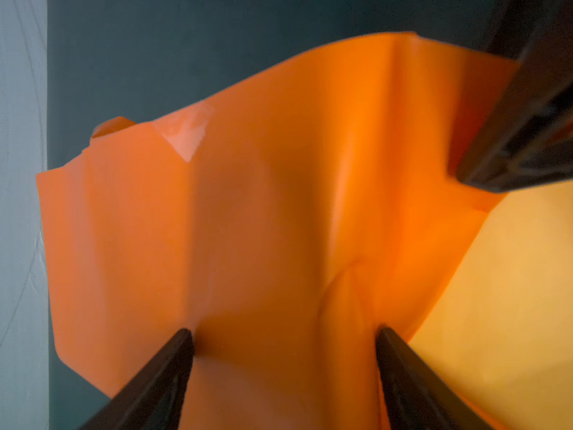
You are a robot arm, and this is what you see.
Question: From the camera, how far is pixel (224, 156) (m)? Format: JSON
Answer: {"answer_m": 0.084}

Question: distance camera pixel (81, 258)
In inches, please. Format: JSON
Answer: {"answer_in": 5.3}

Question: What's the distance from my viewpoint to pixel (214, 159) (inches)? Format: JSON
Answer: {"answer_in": 3.4}

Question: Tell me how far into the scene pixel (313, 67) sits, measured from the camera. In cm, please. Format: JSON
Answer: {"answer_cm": 6.6}

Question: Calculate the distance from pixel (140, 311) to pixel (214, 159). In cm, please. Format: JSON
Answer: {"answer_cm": 7.8}

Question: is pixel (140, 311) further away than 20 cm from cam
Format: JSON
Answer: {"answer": false}

